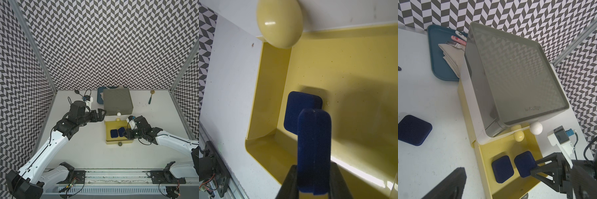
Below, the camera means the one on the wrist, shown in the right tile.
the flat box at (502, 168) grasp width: 2 in.
